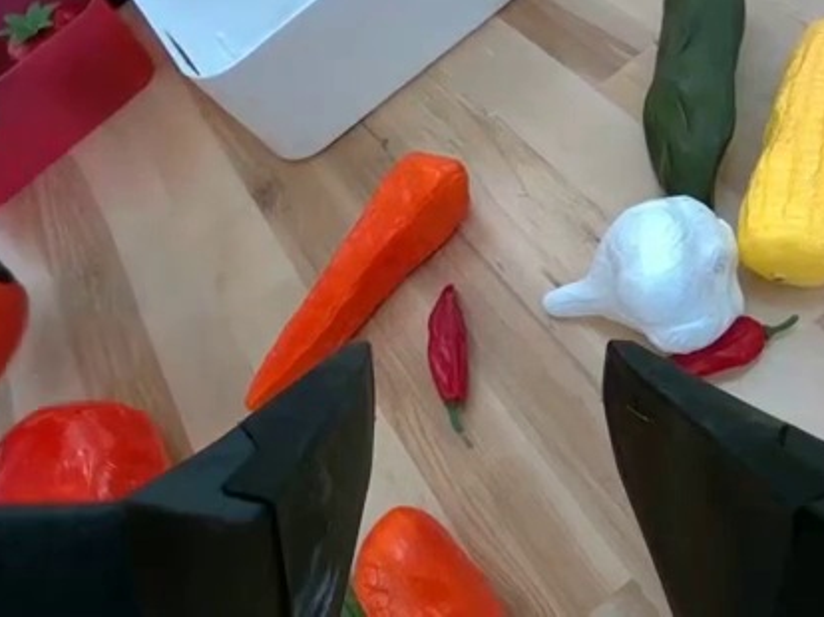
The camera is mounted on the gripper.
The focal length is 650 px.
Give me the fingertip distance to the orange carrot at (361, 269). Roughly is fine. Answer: 19 centimeters
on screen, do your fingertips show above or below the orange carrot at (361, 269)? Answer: below
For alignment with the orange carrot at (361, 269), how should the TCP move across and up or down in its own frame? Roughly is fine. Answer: 4 centimeters to the left / 5 centimeters down
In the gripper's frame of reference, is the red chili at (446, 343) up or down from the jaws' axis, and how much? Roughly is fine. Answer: 7 centimeters down
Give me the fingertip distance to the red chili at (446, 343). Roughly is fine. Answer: 17 centimeters
